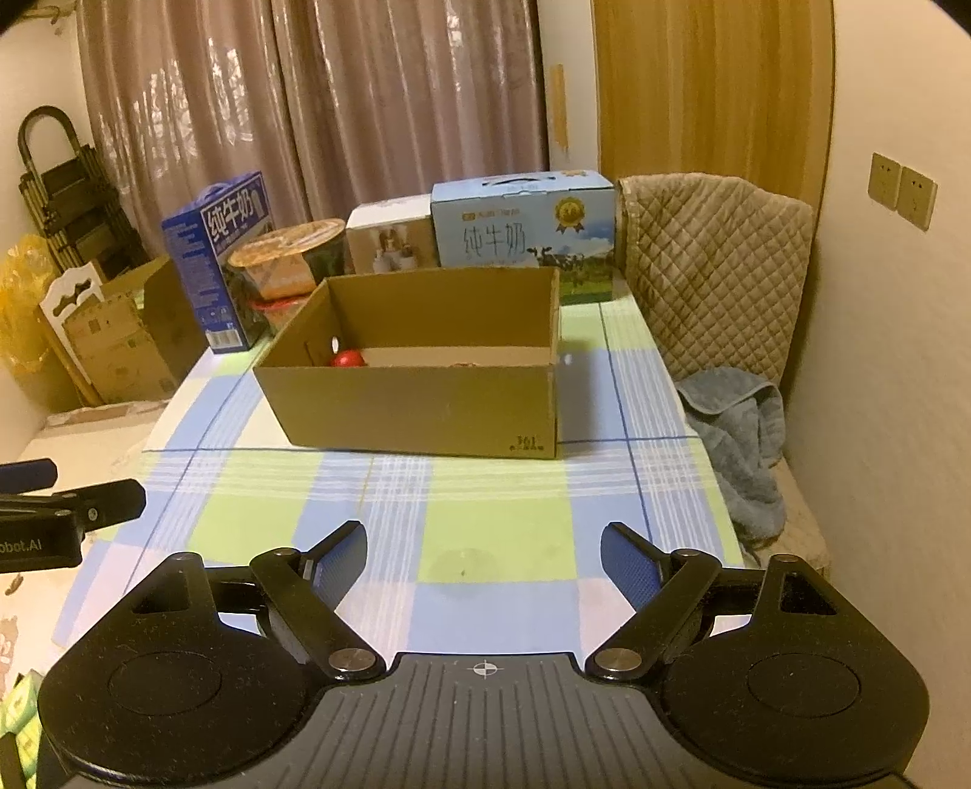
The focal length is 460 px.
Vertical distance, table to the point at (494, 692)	32.1 cm.
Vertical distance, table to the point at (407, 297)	9.1 cm.
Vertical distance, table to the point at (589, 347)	0.0 cm.
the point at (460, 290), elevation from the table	10.0 cm.
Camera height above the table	38.2 cm.
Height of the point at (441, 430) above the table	4.2 cm.
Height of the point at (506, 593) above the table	0.0 cm.
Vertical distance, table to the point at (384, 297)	9.3 cm.
